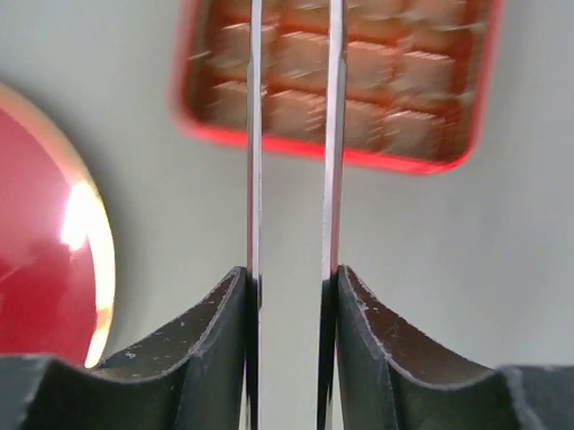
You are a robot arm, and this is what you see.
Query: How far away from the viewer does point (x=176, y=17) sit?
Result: Around 32.1 centimetres.
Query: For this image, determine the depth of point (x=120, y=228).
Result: Around 33.0 centimetres.
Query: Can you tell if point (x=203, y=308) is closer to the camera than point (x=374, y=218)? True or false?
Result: True.
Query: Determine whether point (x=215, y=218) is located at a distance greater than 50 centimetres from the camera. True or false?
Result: False.
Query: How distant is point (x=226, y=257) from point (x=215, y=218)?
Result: Around 3.0 centimetres.
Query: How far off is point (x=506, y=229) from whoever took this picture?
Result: Around 30.9 centimetres.
